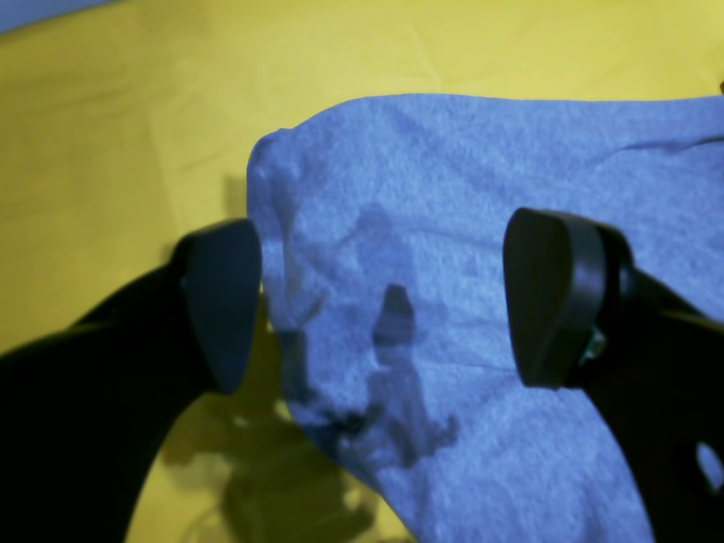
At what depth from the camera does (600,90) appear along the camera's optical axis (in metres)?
0.322

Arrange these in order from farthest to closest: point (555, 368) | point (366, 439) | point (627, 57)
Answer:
1. point (627, 57)
2. point (366, 439)
3. point (555, 368)

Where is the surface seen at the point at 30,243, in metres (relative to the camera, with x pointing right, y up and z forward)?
(-0.231, 0.019, 0.301)

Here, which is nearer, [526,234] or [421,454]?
[526,234]

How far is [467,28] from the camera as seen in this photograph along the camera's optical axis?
334 millimetres

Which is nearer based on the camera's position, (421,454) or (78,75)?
(421,454)

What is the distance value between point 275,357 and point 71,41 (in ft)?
0.983

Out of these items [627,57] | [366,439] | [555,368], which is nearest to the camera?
[555,368]

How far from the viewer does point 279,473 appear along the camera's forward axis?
0.262m

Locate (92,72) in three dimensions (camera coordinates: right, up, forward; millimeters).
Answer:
(-208, 154, 331)

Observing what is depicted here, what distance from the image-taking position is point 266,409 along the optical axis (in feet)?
0.892

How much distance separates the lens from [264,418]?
0.887 feet

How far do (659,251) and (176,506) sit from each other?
37.2 centimetres

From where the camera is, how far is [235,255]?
0.097m

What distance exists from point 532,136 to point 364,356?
202 millimetres

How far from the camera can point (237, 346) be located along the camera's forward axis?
95 millimetres

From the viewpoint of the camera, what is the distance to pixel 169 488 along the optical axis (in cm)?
26.5

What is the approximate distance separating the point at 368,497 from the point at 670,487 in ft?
0.760

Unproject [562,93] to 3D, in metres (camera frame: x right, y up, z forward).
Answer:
(0.163, 0.144, 0.321)

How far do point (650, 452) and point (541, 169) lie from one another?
0.272 meters

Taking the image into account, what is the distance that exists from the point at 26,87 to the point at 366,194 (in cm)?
28.0

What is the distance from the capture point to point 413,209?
0.277 metres
